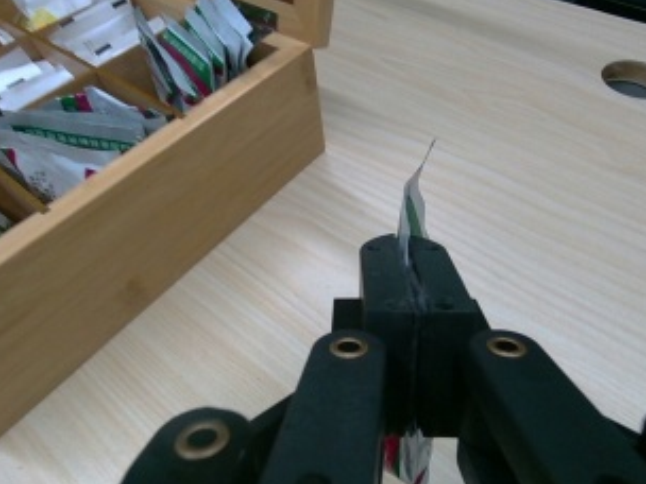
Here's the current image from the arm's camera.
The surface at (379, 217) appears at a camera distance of 266 mm.
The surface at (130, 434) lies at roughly 205 mm from the camera.
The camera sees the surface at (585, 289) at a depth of 223 mm.
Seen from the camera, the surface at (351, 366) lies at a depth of 67 mm.
